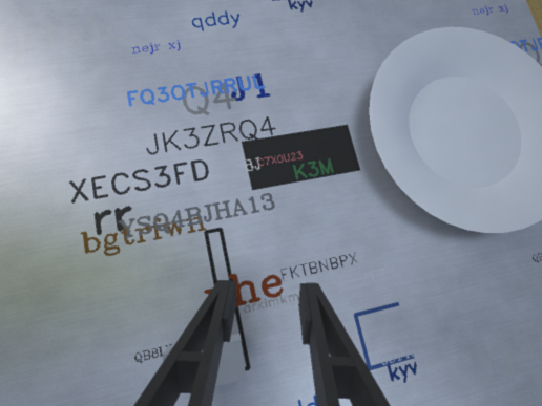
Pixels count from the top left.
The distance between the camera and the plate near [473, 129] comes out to 0.243 metres.
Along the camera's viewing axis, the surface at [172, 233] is 0.202 metres out.
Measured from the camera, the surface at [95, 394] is 0.174 metres away.
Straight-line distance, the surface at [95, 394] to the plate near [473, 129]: 0.307 metres.
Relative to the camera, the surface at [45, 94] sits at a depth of 0.215 metres.
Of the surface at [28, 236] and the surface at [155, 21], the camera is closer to the surface at [28, 236].
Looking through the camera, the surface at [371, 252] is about 0.214 metres away.
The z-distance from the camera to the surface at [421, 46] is 0.245 metres.
